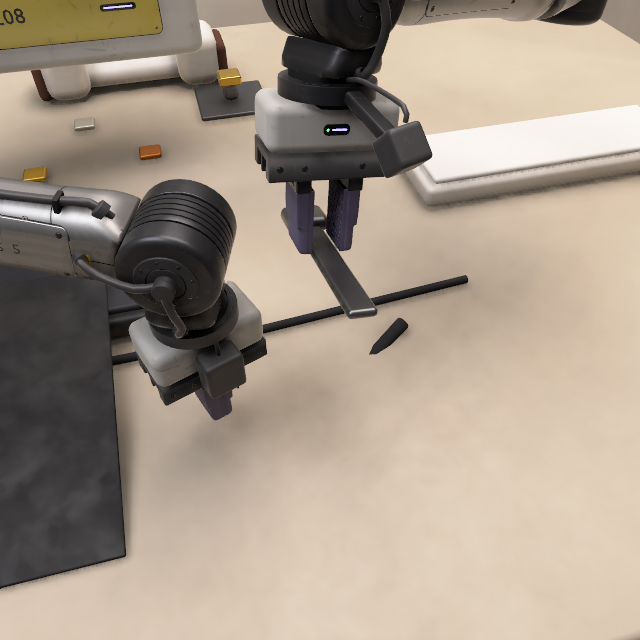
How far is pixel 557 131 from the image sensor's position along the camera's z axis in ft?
2.915

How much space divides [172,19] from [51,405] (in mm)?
486

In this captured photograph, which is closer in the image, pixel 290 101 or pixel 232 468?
pixel 290 101

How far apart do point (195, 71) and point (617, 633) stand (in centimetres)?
101.8

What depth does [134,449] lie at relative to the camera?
559mm

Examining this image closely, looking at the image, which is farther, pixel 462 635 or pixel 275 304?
pixel 275 304

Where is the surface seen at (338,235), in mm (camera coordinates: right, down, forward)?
(15, -67, 467)

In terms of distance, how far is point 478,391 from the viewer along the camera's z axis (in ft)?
1.979

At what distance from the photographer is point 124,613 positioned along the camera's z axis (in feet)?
1.503

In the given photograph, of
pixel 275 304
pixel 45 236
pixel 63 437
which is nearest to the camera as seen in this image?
pixel 45 236

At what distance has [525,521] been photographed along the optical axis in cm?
50.7

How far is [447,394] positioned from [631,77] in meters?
0.856

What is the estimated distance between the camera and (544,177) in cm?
83.5

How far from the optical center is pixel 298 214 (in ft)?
1.450

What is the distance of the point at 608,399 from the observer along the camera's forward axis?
59.5 centimetres

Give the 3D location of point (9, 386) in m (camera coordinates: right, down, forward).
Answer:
(-0.300, 0.064, 0.572)

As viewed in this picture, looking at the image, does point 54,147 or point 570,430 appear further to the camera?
point 54,147

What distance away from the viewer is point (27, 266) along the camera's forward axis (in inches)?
16.00

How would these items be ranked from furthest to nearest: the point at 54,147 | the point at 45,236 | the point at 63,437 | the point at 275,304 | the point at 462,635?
1. the point at 54,147
2. the point at 275,304
3. the point at 63,437
4. the point at 462,635
5. the point at 45,236

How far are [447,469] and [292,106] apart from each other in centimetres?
34.4

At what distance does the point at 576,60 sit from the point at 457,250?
662 millimetres

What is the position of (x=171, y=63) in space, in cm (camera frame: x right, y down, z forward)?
(-26.8, -46.3, 107.0)

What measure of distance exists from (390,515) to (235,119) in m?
0.734
